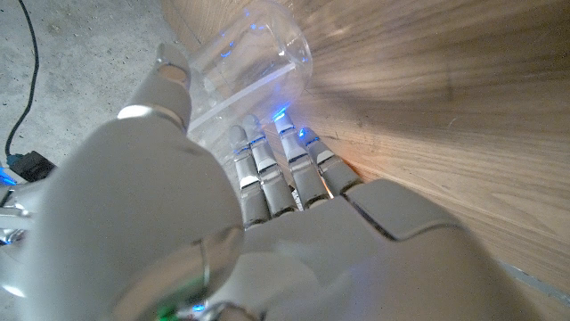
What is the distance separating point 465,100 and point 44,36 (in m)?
0.91

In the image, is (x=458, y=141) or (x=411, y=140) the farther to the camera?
(x=411, y=140)

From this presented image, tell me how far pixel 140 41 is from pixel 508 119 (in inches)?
33.60

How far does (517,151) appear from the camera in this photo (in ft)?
0.39

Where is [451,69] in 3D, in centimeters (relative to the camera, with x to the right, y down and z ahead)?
(10.2, -5.2, 11.8)

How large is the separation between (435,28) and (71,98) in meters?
0.87

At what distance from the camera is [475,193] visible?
0.537ft

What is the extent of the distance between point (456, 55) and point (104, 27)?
2.786ft

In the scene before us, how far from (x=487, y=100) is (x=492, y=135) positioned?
0.02 meters

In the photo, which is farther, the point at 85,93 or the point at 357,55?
the point at 85,93

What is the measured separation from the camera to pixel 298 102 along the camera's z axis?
0.30 m

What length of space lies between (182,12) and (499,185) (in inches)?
23.74

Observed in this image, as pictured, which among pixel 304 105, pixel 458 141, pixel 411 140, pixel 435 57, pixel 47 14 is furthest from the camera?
pixel 47 14

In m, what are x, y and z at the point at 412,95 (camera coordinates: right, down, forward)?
(0.099, -0.048, 0.149)

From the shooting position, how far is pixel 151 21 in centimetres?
64.1

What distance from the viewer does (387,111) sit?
17.7cm

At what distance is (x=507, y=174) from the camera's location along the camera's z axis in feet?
0.44

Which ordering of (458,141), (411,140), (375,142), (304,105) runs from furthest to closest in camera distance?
(304,105), (375,142), (411,140), (458,141)

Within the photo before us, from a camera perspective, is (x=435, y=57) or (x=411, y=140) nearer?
(x=435, y=57)

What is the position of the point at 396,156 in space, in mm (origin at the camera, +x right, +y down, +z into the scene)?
(121, -8, 208)

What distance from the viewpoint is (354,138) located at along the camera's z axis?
0.810 feet

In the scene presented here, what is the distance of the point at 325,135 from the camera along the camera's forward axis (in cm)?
30.3

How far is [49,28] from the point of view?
546 millimetres
